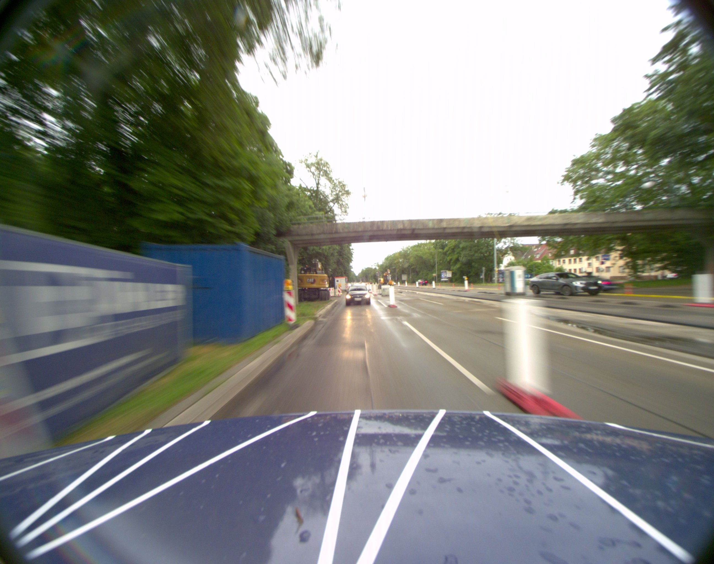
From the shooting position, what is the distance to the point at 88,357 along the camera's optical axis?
2.56 m

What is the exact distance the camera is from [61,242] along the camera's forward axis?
6777 mm

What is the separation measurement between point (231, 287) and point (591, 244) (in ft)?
157

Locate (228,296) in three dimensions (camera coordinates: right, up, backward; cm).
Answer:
(-297, -27, -571)

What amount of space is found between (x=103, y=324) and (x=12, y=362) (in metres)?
0.96

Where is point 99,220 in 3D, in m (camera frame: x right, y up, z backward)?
(-7.72, 1.92, -7.46)

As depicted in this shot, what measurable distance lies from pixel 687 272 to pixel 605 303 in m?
28.8

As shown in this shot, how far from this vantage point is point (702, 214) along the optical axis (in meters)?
17.6

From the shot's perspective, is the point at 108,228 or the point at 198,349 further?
the point at 108,228

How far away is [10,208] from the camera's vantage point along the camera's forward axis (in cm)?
428

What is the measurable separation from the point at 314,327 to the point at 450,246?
193 feet

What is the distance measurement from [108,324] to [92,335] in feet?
0.95

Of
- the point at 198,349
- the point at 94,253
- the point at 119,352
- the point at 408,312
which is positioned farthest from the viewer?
the point at 408,312

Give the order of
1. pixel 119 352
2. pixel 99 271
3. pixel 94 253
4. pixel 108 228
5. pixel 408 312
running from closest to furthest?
pixel 99 271
pixel 119 352
pixel 94 253
pixel 108 228
pixel 408 312

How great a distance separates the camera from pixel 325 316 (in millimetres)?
12832

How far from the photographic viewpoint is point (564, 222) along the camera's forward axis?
17.3 metres

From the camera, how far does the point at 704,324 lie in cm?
711

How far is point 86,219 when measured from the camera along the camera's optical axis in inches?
293

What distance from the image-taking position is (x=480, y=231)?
1745 centimetres

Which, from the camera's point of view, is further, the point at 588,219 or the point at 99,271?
the point at 588,219

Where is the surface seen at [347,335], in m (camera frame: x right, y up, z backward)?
(-0.36, -1.62, -8.13)

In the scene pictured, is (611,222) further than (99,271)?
Yes

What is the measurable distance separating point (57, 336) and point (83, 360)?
41 centimetres
